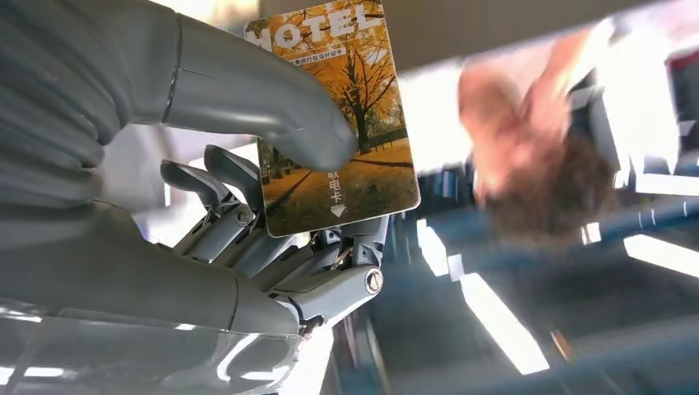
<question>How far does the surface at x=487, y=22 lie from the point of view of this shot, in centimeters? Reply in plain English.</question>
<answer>It's about 24.8cm away.</answer>
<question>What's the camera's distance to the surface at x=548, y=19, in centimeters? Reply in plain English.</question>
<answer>Depth: 24.1cm.</answer>
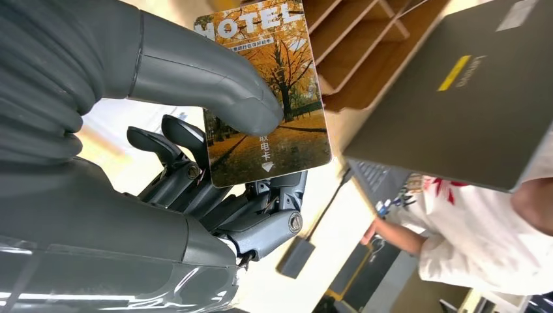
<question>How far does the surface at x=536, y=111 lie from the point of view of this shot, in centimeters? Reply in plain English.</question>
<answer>It's about 27.6cm away.</answer>
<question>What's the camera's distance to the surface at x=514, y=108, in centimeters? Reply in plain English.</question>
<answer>Depth: 29.5cm.</answer>
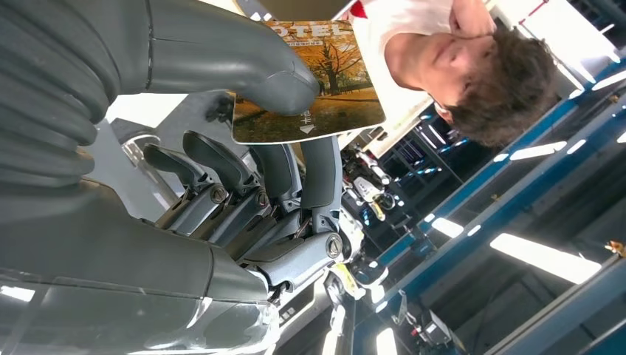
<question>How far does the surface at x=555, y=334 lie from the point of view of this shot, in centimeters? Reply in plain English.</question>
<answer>It's about 175.2cm away.</answer>
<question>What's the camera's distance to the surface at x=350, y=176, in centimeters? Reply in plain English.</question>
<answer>Depth: 401.1cm.</answer>
